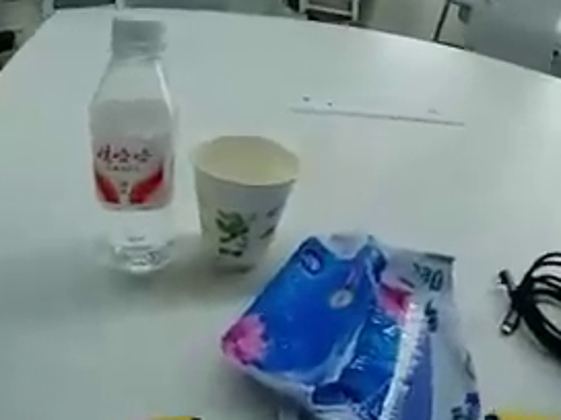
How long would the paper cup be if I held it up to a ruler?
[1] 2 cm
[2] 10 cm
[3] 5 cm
2
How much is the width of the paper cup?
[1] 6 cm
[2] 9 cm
1
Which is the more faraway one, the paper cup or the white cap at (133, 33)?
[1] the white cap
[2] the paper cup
2
